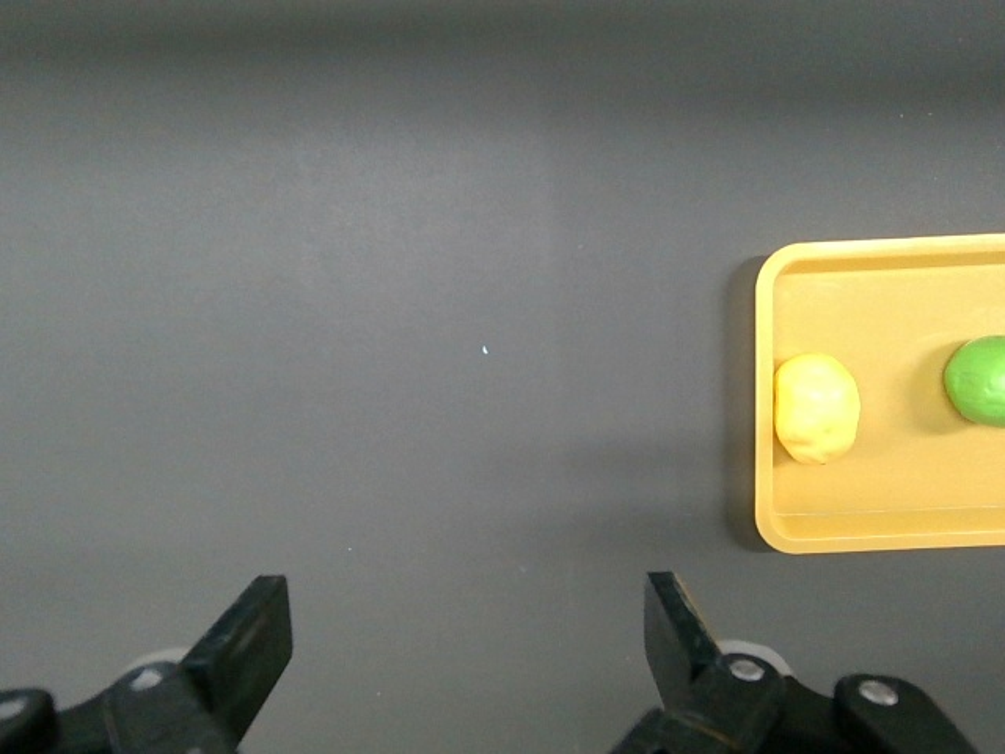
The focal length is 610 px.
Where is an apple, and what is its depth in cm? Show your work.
Position in the image: (977, 380)
Opposite edges: (974, 340), (974, 421)
Size in pixels = 421 - 340 = 81 px
Actual size ≈ 6.9 cm
Depth = focal length * actual size / size in pixels = 610 * 6.9 / 81 = 52.0 cm
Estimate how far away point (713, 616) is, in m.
0.558
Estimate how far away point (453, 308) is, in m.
0.530
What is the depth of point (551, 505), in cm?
54.8
